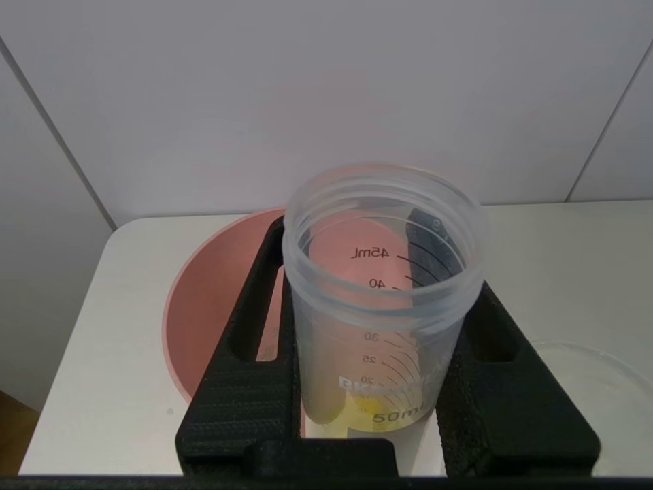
Of the spot at [263, 186] and the spot at [360, 120], the camera is farther from the spot at [263, 186].
The segment joining the spot at [562, 275] and the spot at [334, 408] has a length of 305 mm.
Seen from the camera, the spot at [168, 124] lies at a depth of 306 mm.
Of the spot at [334, 408] and the spot at [499, 226], the more distant from the viewpoint is the spot at [499, 226].
The spot at [270, 376] lies at roughly 74 mm from the camera.
